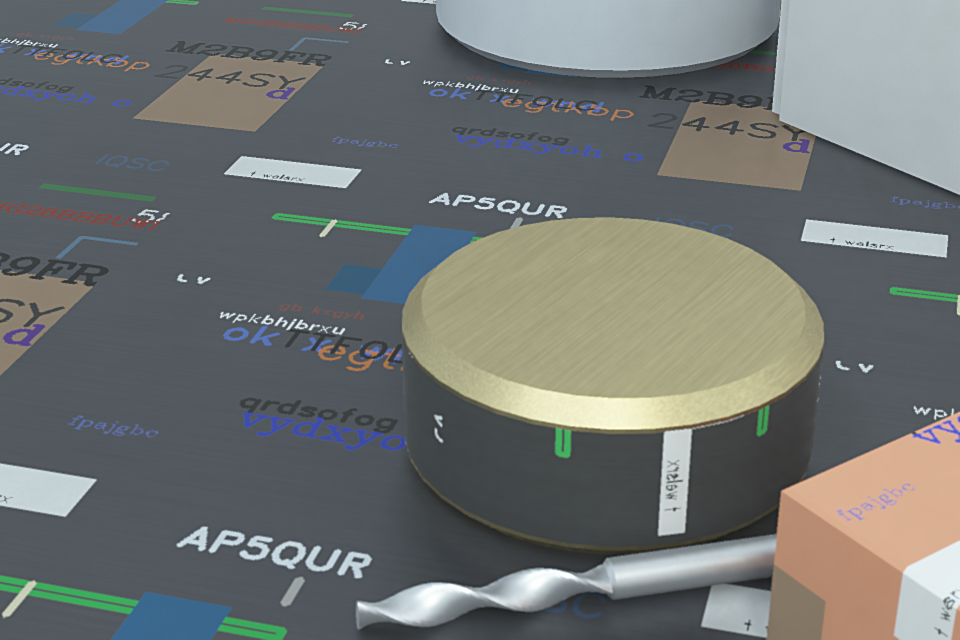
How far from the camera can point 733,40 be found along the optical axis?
0.550 m

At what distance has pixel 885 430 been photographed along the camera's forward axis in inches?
14.10

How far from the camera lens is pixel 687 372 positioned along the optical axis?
311 millimetres

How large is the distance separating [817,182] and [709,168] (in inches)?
1.22

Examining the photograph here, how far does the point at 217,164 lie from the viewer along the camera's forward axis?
485mm

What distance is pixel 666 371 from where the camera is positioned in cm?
31.1

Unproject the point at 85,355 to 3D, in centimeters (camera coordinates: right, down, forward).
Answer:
(-9.1, 0.8, 38.8)

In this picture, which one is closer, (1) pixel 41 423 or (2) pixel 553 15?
(1) pixel 41 423

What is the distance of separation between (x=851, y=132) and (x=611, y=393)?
21.4 cm

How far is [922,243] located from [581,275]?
133 mm

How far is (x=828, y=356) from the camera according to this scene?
386 mm

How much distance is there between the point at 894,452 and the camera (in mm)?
283

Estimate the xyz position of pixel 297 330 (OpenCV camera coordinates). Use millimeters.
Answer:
(-43, 2, 398)

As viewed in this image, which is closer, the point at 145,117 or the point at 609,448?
the point at 609,448

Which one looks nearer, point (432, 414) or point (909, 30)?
point (432, 414)

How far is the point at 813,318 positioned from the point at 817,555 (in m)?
0.073

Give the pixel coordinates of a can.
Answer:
(610, 384)

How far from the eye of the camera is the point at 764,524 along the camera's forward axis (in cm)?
32.8
